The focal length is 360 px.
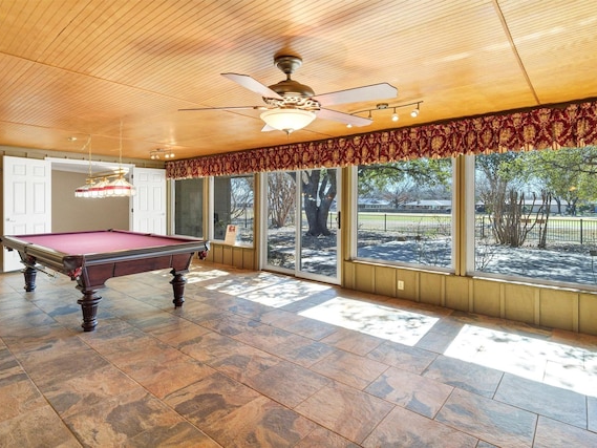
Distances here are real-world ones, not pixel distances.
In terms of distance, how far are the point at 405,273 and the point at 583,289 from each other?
1.95 metres

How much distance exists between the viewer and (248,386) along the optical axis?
8.60 feet

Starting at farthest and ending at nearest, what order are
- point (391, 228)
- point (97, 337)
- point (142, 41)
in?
1. point (391, 228)
2. point (97, 337)
3. point (142, 41)

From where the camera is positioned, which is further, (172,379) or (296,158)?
(296,158)

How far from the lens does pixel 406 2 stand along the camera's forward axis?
187cm

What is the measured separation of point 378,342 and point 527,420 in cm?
139

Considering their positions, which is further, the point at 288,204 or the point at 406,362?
the point at 288,204

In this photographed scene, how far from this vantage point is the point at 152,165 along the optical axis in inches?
334

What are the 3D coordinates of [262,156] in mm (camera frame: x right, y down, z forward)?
(-652, -1223, 6462)

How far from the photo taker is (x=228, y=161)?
23.4 ft

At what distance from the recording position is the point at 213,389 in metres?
2.57

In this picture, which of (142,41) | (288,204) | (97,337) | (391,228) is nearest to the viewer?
(142,41)

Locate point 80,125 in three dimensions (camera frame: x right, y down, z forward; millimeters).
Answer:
(-2842, -1284, 4591)

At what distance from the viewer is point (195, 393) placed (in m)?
2.51

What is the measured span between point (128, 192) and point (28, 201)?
3564 mm

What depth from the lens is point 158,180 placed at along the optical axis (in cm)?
836

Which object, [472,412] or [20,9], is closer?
[20,9]

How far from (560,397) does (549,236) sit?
7.47ft

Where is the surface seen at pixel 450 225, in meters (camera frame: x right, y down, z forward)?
(2.04, 0.01, 4.78)

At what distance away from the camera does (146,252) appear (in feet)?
12.7

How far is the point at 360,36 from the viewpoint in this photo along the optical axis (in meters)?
2.22

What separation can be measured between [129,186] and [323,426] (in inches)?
136

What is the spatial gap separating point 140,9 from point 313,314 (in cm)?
344
